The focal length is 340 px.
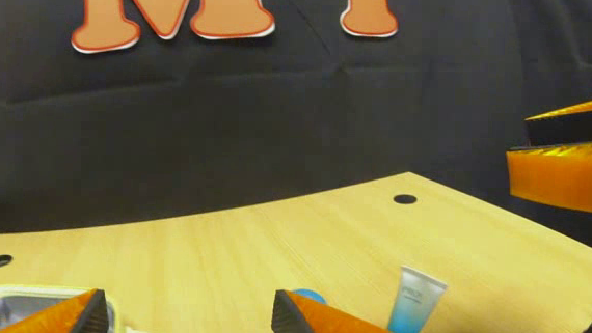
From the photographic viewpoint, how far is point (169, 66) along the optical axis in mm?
560

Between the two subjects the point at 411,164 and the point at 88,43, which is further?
the point at 411,164

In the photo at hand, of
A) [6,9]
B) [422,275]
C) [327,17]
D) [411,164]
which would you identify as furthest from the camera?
[411,164]

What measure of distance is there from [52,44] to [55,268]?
480 mm

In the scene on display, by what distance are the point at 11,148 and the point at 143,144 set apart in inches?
11.07

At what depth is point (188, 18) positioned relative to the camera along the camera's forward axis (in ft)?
1.773

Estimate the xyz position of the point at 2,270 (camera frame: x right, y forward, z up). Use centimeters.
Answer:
(-51.9, 40.9, -23.9)

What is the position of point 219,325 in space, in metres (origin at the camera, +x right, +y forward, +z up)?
(-0.082, 0.376, -0.233)

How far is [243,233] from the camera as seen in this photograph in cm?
61.9

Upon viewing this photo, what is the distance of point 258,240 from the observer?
1.956 ft

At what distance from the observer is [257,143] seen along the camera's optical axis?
0.695 metres

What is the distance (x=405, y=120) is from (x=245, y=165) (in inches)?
17.43

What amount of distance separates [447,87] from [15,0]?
1.072 metres

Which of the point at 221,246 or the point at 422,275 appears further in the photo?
the point at 221,246

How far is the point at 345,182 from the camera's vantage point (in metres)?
0.824

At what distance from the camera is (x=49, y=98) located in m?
0.477

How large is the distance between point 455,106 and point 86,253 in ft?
3.393

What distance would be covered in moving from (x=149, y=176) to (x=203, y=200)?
135 mm

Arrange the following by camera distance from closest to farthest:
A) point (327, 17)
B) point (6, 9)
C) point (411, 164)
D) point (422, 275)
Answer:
point (422, 275)
point (6, 9)
point (327, 17)
point (411, 164)

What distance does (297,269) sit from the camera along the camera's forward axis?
0.504 m

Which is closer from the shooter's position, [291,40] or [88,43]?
[88,43]

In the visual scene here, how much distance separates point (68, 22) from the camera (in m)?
0.443

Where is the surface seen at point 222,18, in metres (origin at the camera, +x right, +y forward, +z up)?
(-0.122, 0.564, 0.321)
